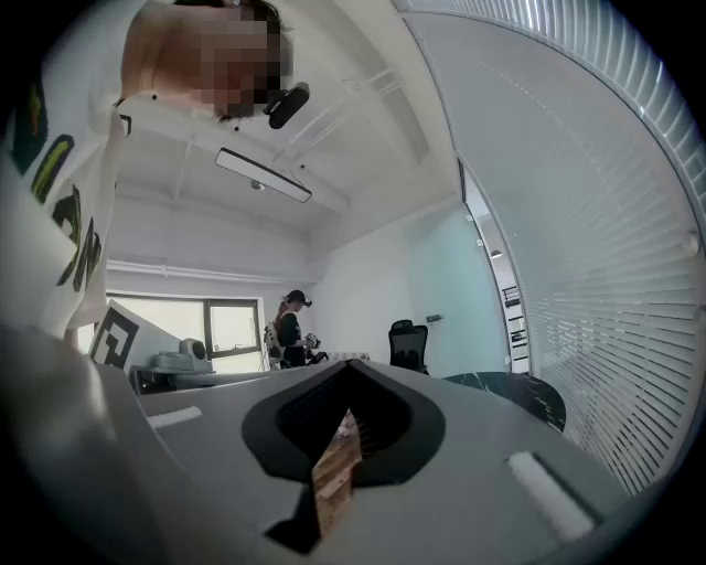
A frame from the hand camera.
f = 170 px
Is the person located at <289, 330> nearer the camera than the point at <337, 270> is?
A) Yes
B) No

A

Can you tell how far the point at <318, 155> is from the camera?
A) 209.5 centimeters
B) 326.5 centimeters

A

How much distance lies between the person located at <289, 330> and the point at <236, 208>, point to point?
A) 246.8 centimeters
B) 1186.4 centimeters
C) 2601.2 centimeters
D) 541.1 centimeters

A

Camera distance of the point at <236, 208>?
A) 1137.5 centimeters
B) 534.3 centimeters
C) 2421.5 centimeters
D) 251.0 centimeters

D

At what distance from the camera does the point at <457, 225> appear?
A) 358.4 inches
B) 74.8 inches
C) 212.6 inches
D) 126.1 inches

B

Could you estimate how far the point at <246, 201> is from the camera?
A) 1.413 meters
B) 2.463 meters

B

